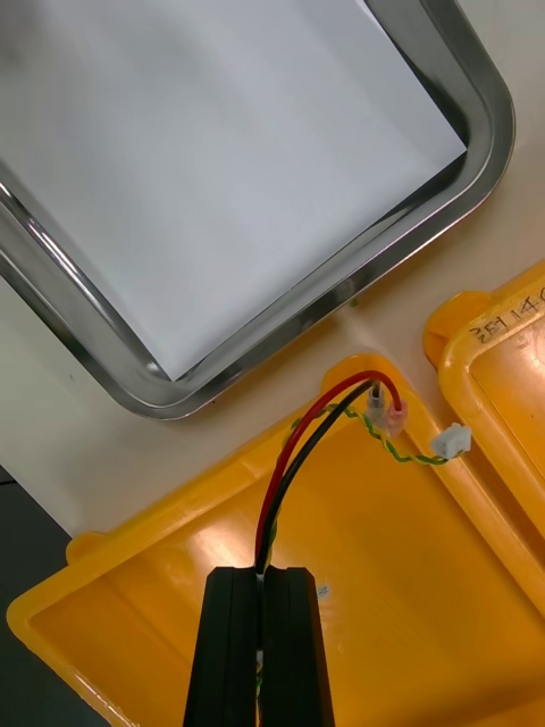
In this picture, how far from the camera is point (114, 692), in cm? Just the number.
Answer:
32.1
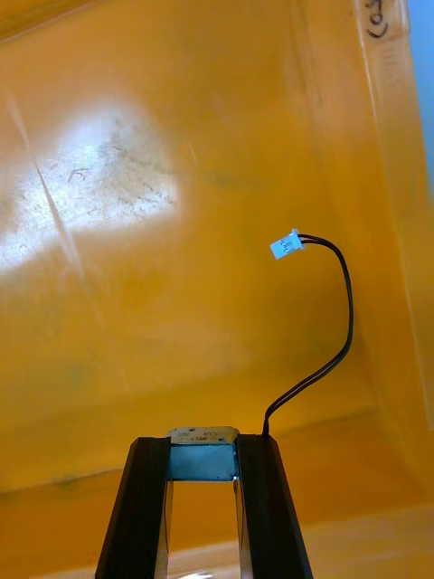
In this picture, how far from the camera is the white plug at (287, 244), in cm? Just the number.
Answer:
20.2
